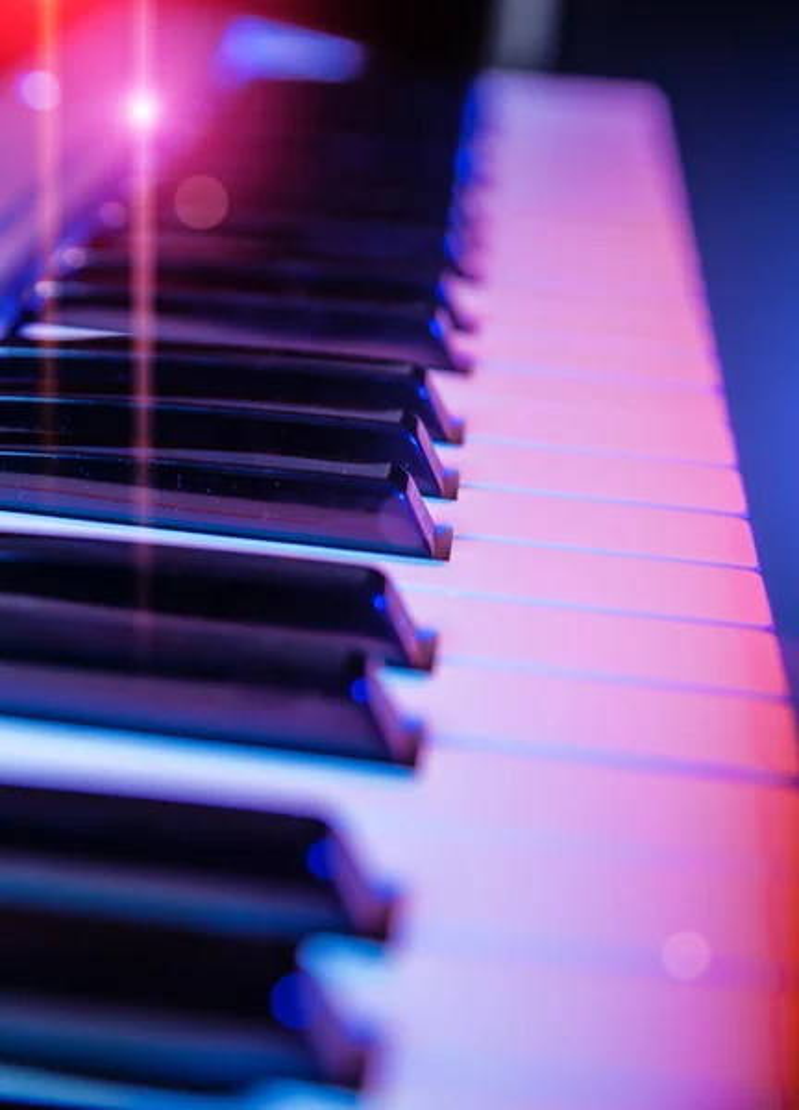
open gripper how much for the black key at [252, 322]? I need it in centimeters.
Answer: 1.0 cm
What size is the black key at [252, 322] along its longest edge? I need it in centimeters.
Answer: 9.0 cm
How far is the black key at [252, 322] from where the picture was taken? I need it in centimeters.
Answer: 40.0 cm
